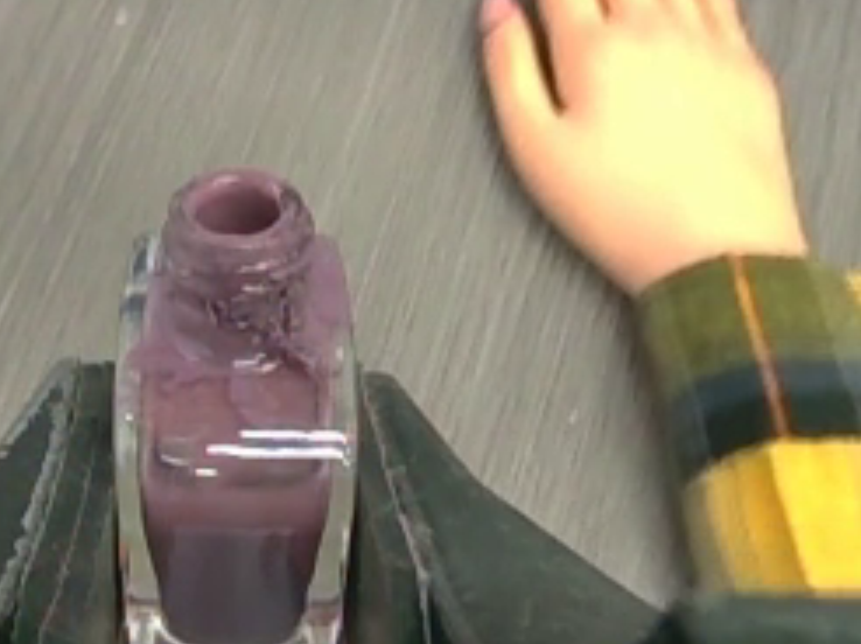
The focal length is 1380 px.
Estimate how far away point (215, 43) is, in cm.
46.9
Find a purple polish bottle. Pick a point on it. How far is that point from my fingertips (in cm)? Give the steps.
Where the fingertips would meet: pixel (231, 396), depth ≈ 14.9 cm
Purple polish bottle: pixel (239, 386), depth ≈ 11.1 cm
Forward = object depth − fingertip depth = 11.1 − 14.9 = -3.8 cm
Right of the fingertips ≈ 0.2 cm
Down from the fingertips ≈ -0.5 cm
Distance = √(forward² + right² + down²) = √((-3.8)² + 0.2² + (-0.5)²) = 3.8 cm
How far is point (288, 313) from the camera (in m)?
0.11
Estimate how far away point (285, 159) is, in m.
0.45
